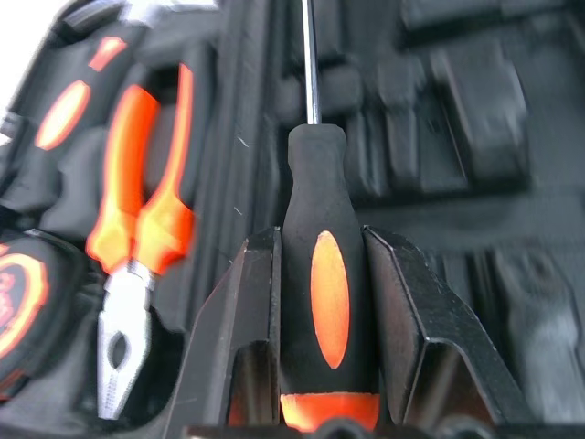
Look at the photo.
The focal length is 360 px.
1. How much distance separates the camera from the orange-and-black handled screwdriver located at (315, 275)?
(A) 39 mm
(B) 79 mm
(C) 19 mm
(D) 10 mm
B
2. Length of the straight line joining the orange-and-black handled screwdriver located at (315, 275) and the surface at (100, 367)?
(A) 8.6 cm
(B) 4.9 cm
A
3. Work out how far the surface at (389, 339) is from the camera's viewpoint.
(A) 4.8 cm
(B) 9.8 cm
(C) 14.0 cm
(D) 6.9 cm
D
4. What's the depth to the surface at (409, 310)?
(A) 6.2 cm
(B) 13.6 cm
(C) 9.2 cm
A
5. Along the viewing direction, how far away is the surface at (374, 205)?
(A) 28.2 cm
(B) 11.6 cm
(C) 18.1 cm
B
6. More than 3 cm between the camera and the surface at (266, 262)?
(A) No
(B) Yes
B
